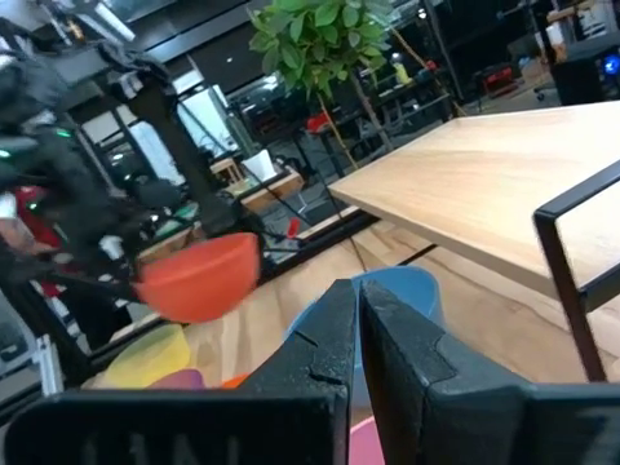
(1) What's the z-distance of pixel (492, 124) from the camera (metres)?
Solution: 0.426m
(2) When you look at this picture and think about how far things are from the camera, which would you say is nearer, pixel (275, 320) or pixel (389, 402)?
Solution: Pixel (389, 402)
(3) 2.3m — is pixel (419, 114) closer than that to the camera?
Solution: No
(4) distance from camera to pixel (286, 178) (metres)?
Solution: 1.844m
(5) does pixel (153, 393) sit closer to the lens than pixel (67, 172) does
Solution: Yes
